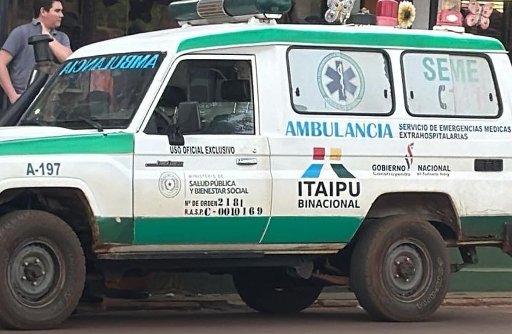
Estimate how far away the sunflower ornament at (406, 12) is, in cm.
1087.5
